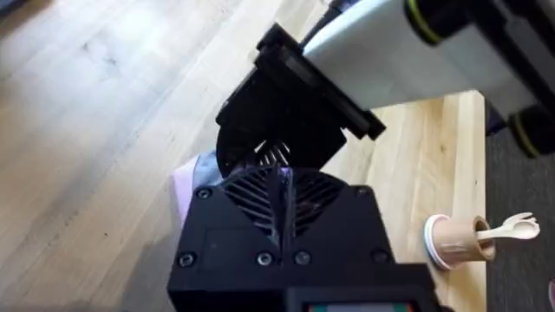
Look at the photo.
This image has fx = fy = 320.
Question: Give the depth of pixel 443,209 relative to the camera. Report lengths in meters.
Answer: It's about 0.516 m away.

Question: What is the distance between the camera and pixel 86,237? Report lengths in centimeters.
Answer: The camera is 26.1 cm from pixel 86,237.

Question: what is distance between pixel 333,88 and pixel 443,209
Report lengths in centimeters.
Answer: Straight line: 42.6 cm.

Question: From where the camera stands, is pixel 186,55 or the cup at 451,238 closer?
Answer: Pixel 186,55, I think.

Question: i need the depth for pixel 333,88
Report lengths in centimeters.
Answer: Roughly 18.5 cm.

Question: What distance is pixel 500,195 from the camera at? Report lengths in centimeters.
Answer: It's 211.9 cm away.

